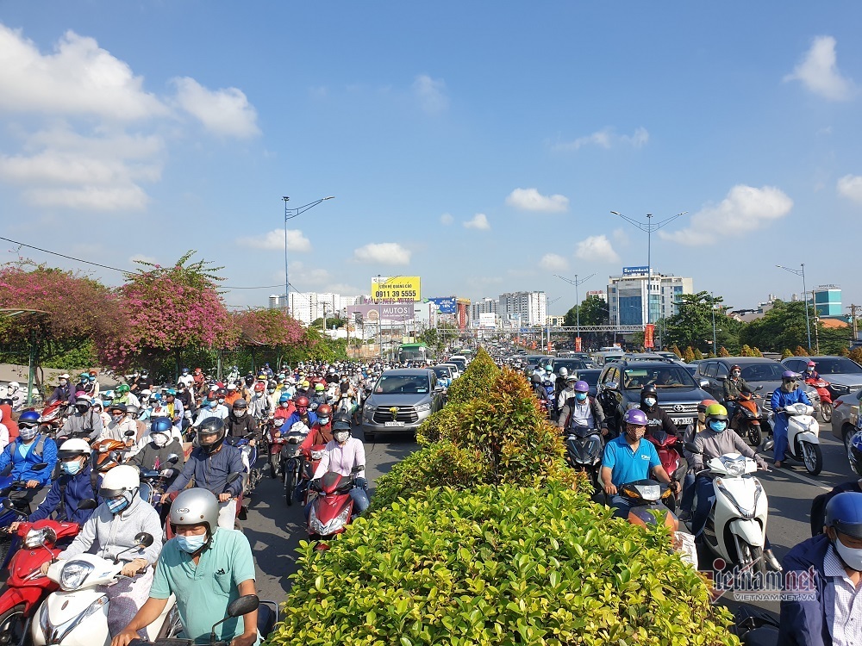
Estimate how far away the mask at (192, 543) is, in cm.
340.0
